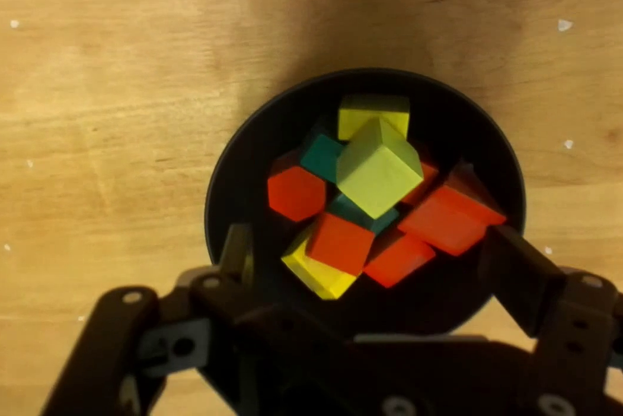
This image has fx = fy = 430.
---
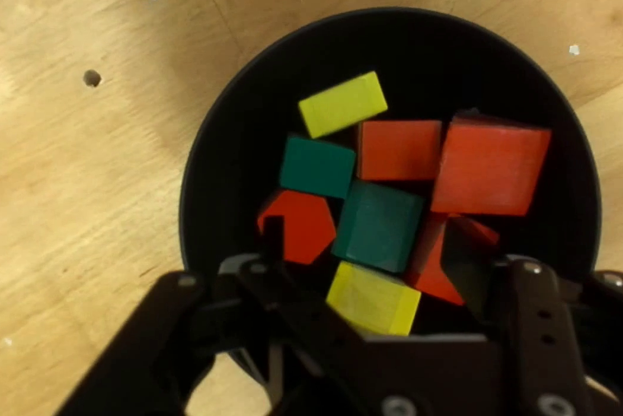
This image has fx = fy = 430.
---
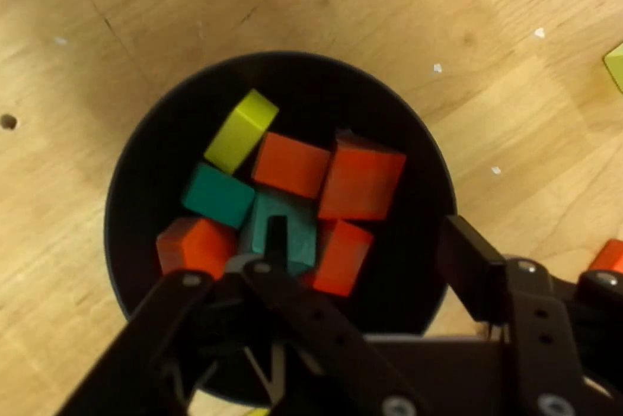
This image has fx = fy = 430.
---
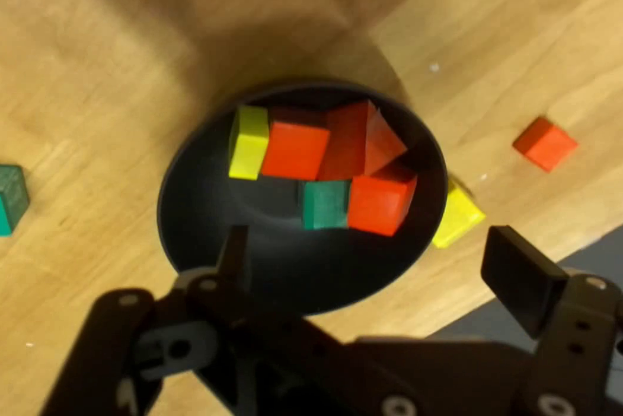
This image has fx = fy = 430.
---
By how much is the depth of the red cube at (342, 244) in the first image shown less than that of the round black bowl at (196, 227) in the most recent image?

3.9 cm

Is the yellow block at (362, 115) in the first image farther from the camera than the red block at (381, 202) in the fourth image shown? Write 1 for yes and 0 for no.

0

